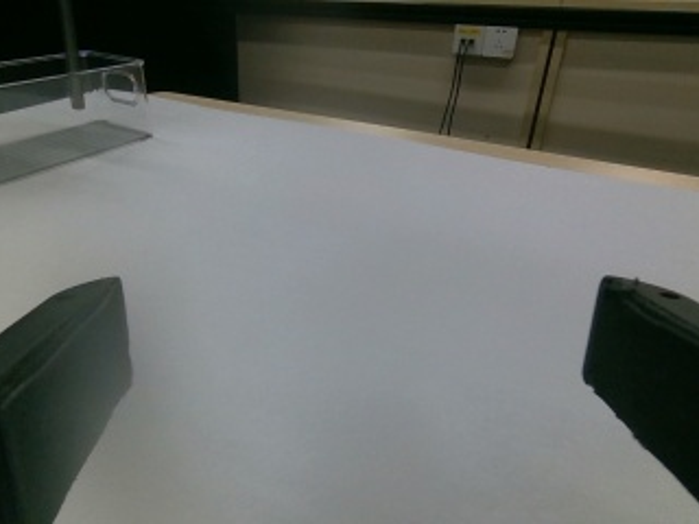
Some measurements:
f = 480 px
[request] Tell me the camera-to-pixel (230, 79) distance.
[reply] 144.4 cm
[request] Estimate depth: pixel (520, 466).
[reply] 16.8 cm
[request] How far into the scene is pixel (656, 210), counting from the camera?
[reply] 33.8 cm
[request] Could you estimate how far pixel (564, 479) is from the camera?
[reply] 16.4 cm
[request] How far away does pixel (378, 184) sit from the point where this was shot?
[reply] 37.3 cm
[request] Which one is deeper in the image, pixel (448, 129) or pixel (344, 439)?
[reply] pixel (448, 129)
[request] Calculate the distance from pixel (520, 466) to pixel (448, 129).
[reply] 151.1 cm
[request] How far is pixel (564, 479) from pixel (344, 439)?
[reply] 7.5 cm
